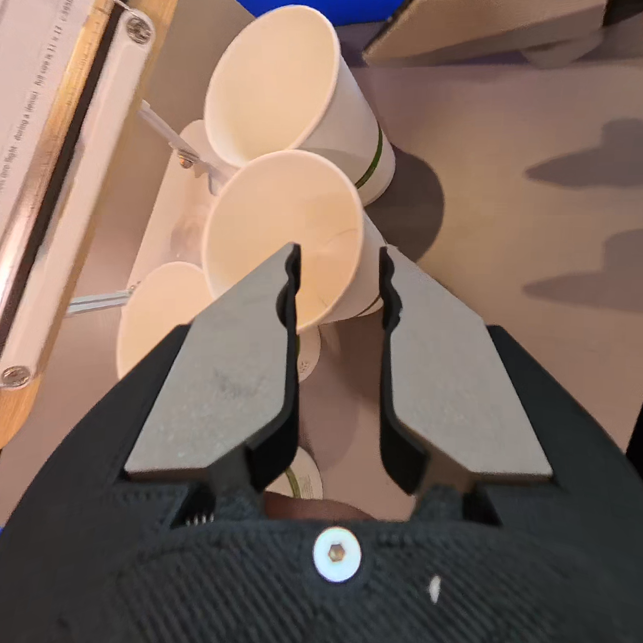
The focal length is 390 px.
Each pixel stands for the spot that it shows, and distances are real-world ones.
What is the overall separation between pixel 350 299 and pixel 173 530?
14.0 cm

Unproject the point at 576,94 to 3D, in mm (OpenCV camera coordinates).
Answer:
(154, -137, 212)

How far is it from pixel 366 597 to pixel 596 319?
215 millimetres

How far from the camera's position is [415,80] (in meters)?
0.267

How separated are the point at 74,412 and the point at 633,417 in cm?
50.4

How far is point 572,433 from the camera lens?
69 millimetres

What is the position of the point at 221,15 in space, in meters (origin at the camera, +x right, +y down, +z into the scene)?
(-0.105, -0.326, 0.386)

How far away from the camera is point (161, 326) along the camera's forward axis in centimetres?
24.7

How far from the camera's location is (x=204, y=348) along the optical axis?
0.089 meters

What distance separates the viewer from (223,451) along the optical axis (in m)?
0.069

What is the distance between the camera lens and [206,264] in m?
0.200

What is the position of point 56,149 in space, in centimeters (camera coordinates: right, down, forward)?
(-13.7, -9.1, 20.2)

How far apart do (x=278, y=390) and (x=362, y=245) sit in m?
0.100

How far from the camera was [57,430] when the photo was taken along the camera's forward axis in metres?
0.471

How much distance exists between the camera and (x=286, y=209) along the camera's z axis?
0.209 meters

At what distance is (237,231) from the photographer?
21.1 cm

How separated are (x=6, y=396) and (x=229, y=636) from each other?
0.250 meters
